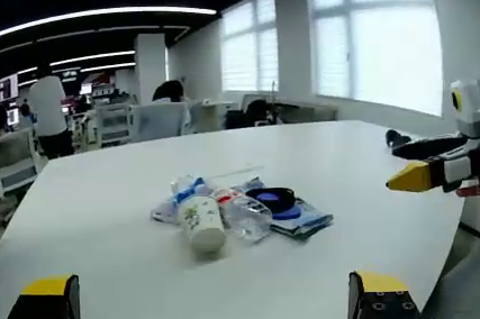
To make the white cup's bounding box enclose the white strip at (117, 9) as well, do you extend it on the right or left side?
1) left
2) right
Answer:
1
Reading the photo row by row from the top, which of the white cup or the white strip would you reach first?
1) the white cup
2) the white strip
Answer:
2
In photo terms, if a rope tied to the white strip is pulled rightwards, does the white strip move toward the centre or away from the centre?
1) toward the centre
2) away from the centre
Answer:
1
